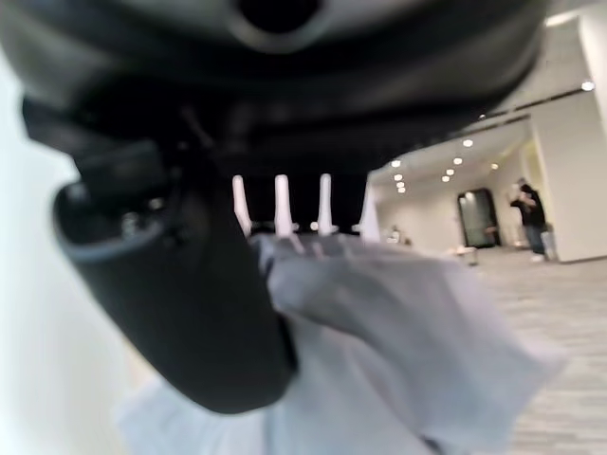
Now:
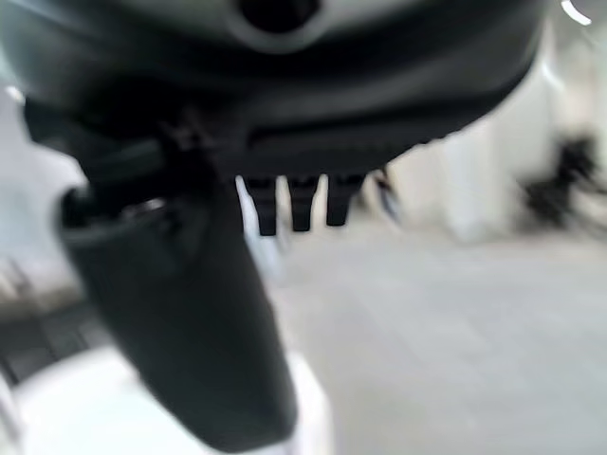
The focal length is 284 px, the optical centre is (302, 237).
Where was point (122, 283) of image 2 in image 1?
on the gripper
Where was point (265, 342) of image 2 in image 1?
on the gripper
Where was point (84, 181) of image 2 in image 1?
on the gripper
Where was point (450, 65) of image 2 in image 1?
on the gripper
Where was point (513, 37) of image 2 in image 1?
on the gripper
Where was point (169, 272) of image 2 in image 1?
on the gripper
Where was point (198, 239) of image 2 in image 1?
on the gripper
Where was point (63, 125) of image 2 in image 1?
on the gripper
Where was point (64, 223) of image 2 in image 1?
on the gripper
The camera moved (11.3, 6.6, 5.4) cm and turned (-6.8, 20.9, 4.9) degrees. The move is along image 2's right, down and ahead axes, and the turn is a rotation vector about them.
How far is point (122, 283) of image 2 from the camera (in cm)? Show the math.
Same point in image 1: it moves with the camera, so can't triangulate
Depth by eye ~ 6.7 cm
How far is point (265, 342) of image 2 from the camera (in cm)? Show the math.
Same point in image 1: it moves with the camera, so can't triangulate
Depth by eye ~ 8.2 cm
